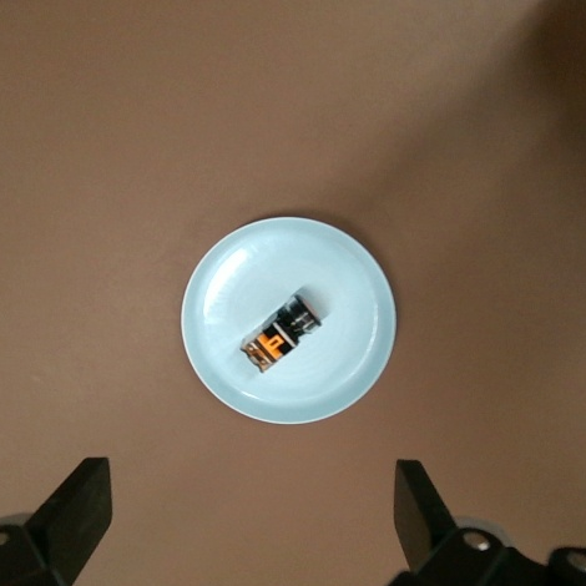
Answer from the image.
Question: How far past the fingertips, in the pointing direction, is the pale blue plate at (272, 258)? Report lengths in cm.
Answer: 26.5 centimeters

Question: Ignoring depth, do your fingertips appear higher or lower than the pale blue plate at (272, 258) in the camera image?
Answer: lower

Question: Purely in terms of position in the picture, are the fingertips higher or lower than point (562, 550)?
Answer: higher

